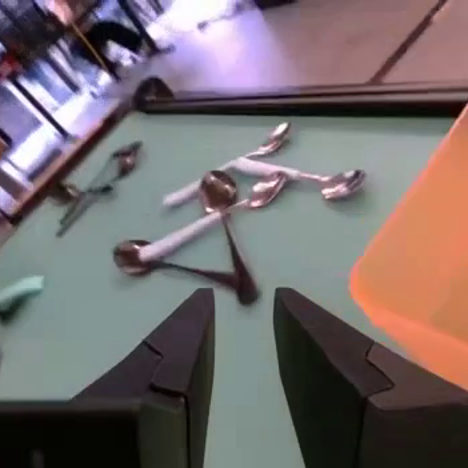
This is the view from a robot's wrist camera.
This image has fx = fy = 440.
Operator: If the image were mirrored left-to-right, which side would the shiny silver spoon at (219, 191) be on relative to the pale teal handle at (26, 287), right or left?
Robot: Left.
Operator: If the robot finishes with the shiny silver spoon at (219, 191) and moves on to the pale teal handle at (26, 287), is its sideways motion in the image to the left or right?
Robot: Left.
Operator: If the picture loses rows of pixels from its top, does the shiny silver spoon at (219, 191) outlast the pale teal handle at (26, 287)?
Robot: No.
